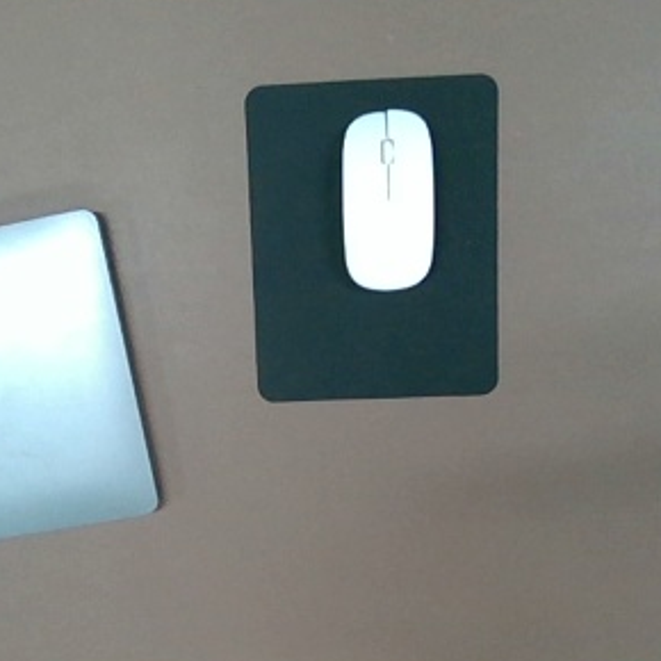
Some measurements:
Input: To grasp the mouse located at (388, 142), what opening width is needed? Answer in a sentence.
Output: It's about 59 mm across.
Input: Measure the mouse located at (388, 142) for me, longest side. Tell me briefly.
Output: 113 mm end to end.
